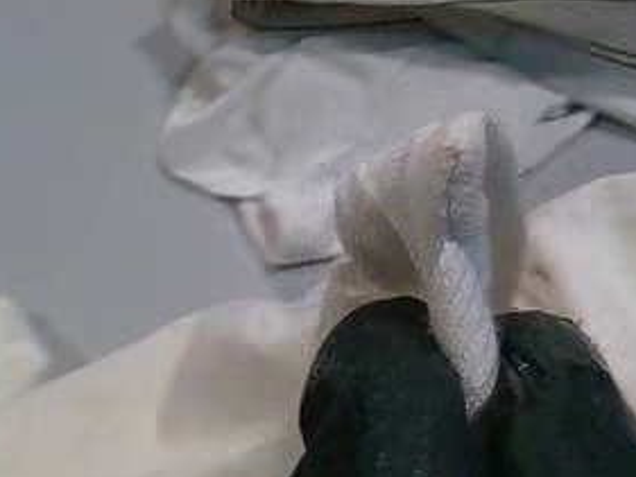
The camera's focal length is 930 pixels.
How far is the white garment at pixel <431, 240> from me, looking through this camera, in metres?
That's 0.082 metres.

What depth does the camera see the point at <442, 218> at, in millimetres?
About 83 millimetres.

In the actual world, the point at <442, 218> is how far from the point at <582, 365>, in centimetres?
Close to 1.9 centimetres.

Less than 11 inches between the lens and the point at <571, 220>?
yes

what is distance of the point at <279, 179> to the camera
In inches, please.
Somewhere near 13.9 inches.

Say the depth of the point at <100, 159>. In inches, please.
15.6 inches from the camera.

